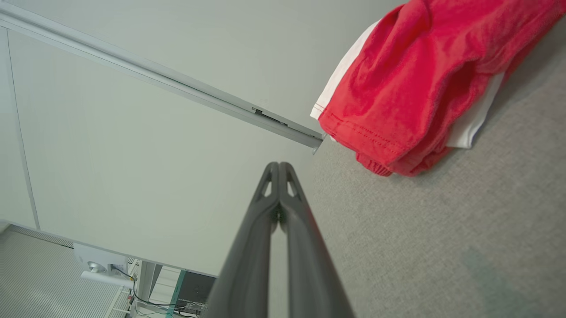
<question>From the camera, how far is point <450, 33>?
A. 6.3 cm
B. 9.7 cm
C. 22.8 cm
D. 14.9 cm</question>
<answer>D. 14.9 cm</answer>
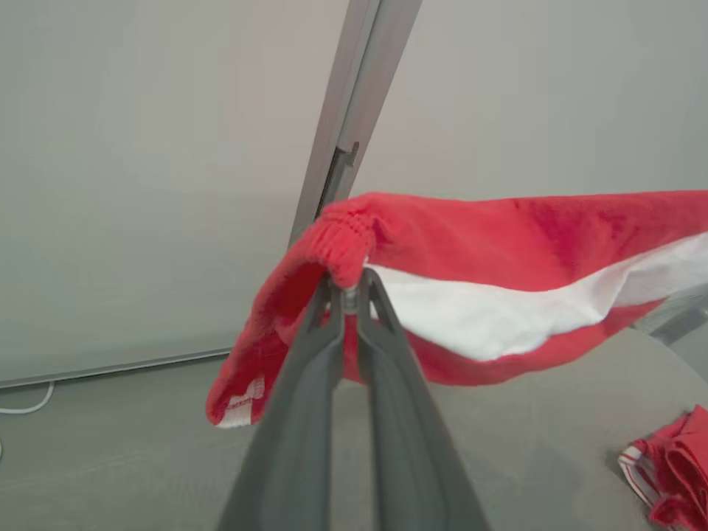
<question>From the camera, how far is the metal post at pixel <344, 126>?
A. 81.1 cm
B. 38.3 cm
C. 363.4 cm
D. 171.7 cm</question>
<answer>B. 38.3 cm</answer>
